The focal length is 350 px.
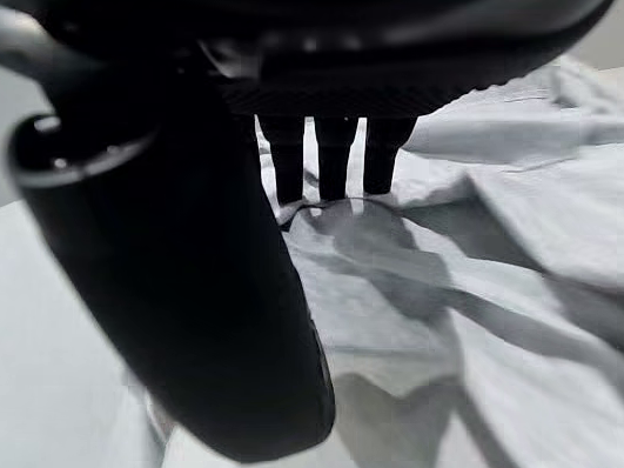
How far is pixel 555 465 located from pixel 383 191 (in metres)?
0.105

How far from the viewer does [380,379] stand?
0.430ft

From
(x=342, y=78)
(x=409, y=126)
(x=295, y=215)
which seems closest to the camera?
(x=342, y=78)

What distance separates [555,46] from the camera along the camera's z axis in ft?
0.200

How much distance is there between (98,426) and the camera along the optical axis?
0.182 metres

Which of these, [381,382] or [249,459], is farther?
[381,382]

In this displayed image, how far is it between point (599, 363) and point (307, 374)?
0.364 feet

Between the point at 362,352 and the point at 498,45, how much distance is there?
0.360 feet

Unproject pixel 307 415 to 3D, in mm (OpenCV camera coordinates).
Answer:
(-1, 40, 79)

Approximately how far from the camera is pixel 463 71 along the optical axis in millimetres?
61

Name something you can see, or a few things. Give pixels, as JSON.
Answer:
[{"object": "cloth", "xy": [504, 288]}]

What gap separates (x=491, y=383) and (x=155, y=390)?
11.0cm

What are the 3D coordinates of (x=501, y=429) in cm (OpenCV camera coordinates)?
(6.1, 6.3, 11.4)

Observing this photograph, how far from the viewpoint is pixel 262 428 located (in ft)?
0.242

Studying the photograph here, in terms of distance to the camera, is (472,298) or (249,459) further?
(472,298)

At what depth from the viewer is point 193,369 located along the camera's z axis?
2.39 inches

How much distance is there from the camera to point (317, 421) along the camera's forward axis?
0.081m

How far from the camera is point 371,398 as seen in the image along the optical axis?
0.423 feet
